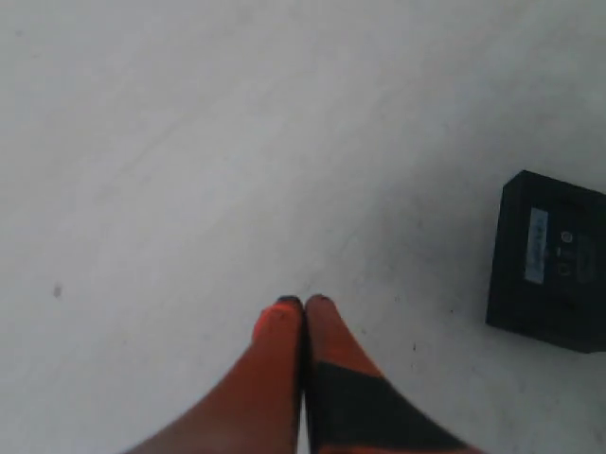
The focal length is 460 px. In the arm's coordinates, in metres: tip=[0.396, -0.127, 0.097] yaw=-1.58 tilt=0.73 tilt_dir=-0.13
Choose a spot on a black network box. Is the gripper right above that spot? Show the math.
Black network box: at (547, 283)
Spot straight below the gripper: (279, 355)
Error right in the picture: about 0.126 m
Error up in the picture: about 0.033 m
Picture right, in the arm's axes = (cos(yaw), sin(yaw)) = (cos(-1.58), sin(-1.58)) = (-0.009, -1.000)
Picture up, in the arm's axes = (-sin(yaw), cos(yaw)) = (1.000, -0.009)
Move = error right * picture right + error up * picture up = 0.126 * (-0.009, -1.000) + 0.033 * (1.000, -0.009) = (0.032, -0.126) m
New position = tip + move = (0.396, -0.127) + (0.032, -0.126) = (0.428, -0.253) m
Length of the move = sqrt(0.032^2 + (-0.126)^2) = 0.130 m
Lined up (within 0.02 m)? 0.130 >= 0.02, so no
